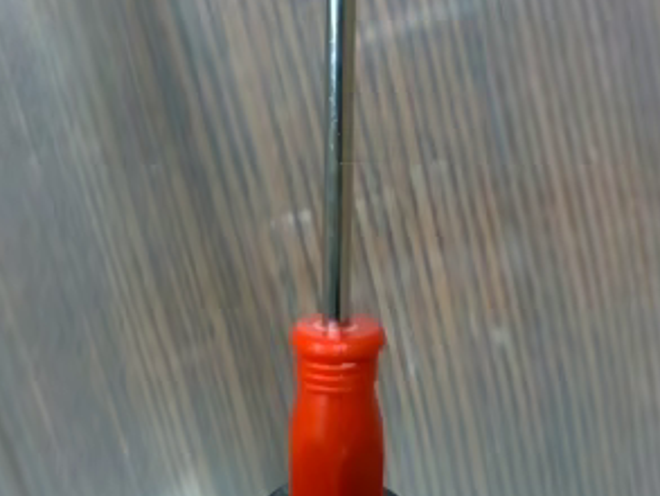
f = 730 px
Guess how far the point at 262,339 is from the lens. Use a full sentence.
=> Measured from the camera, the point at 262,339 is 14.1 cm away.
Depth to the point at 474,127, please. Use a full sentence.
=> The distance from the camera to the point at 474,127 is 12.9 cm.
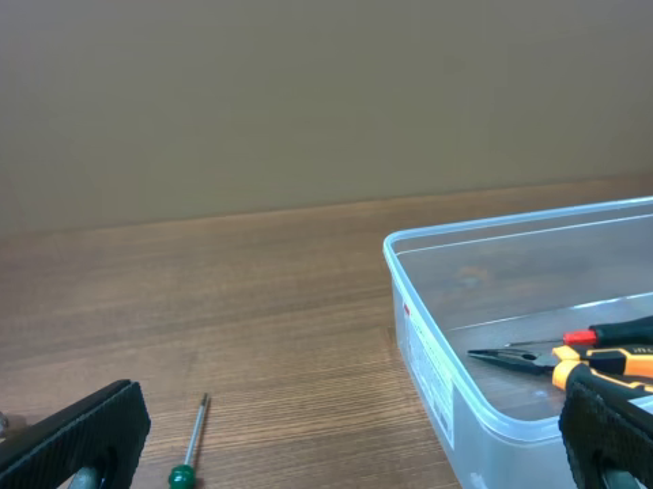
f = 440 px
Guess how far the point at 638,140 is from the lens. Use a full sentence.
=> Measured from the camera, the point at 638,140 is 63.4 cm away.
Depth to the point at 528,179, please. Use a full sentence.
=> The distance from the camera to the point at 528,179 is 64.6 cm.
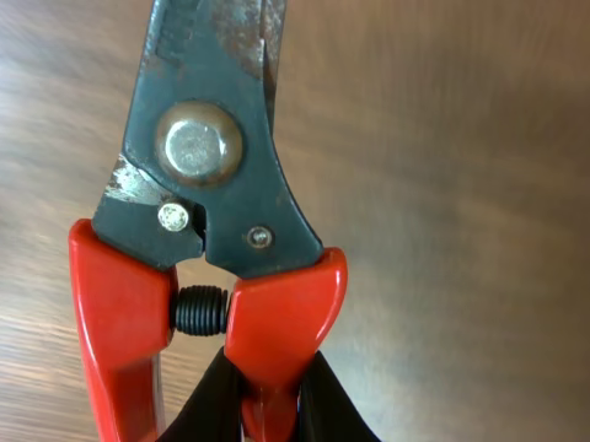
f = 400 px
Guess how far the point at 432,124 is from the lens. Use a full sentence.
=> Measured from the camera, the point at 432,124 is 18.2 cm away.
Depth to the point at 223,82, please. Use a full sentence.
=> The distance from the camera to the point at 223,82 is 6.4 cm.
